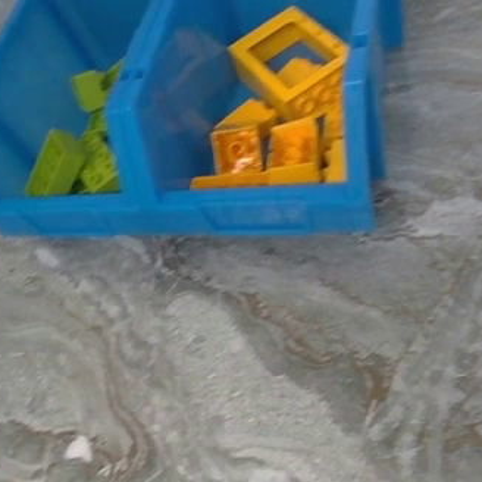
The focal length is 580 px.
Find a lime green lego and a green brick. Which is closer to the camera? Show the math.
Lime green lego: at (60, 159), depth: about 44.5 cm
Green brick: at (87, 83), depth: about 50.7 cm
Depths: 44.5 < 50.7
Closer: lime green lego
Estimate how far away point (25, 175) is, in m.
0.484
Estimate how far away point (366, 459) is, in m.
0.319
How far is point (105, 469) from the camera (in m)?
0.373
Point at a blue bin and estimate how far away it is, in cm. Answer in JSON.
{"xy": [169, 19], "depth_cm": 39.6}
